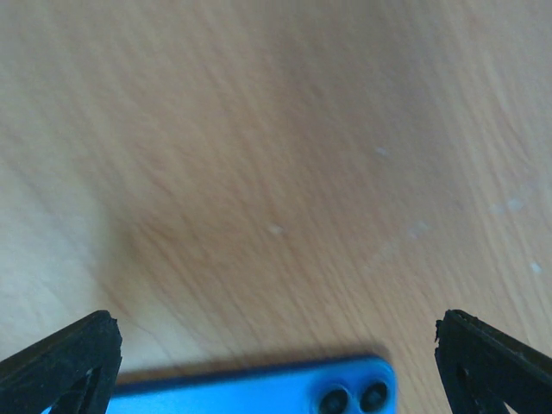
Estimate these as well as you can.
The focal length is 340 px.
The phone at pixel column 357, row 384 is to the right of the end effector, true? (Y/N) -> Y
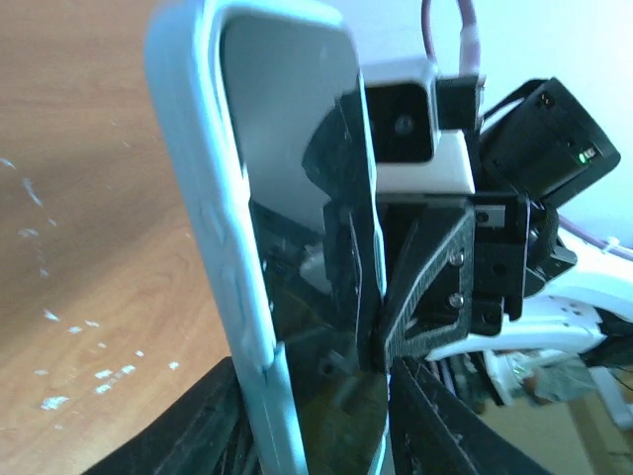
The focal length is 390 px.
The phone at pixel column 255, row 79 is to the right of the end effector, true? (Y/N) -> N
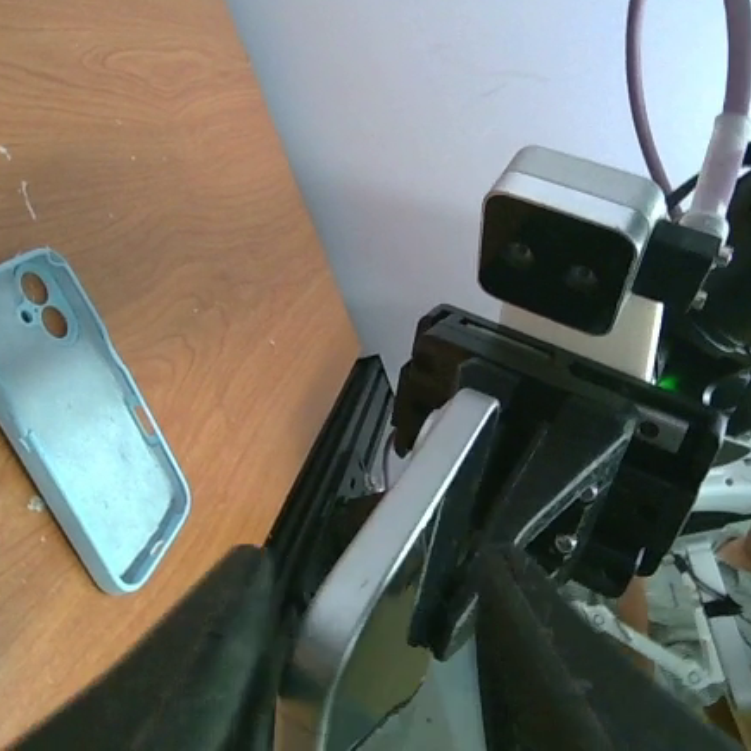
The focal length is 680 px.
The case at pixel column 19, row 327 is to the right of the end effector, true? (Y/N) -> N
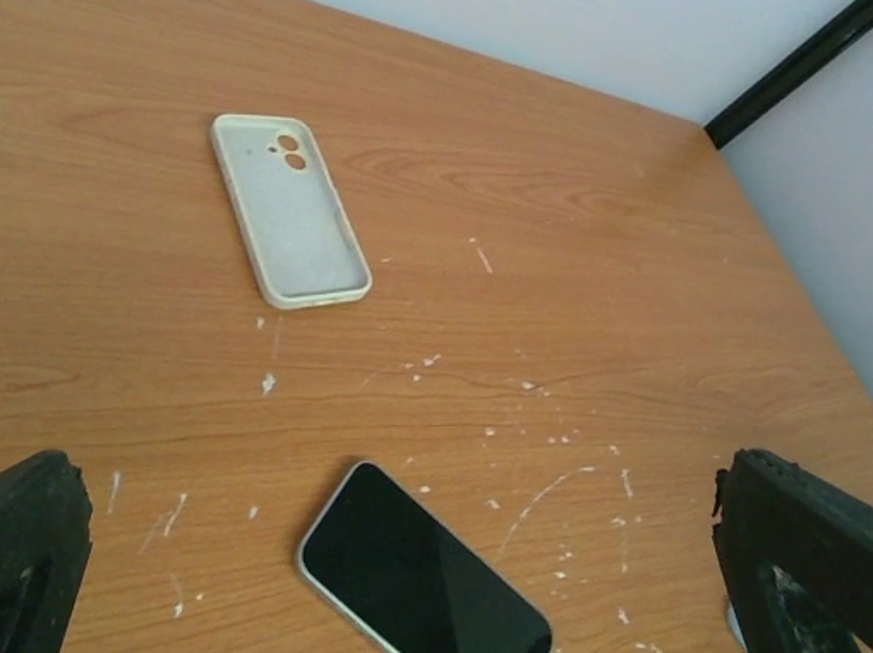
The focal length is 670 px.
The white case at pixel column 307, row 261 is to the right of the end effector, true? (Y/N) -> N
